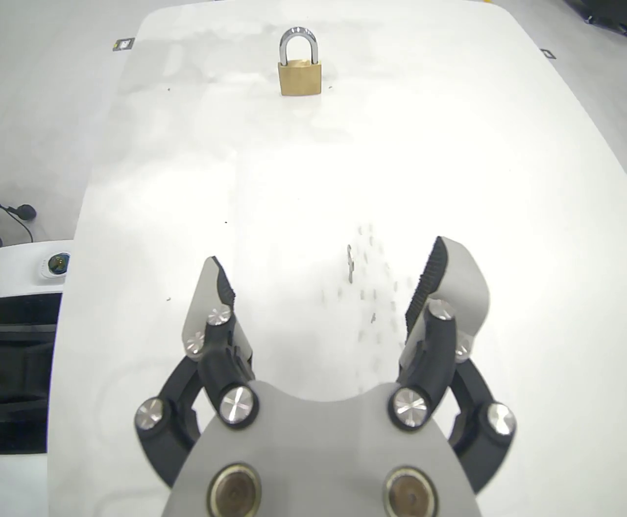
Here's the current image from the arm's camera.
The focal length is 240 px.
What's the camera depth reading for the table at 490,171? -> around 22.9 cm
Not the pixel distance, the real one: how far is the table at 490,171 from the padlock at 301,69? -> around 22.1 cm
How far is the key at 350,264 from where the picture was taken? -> around 18.9 cm
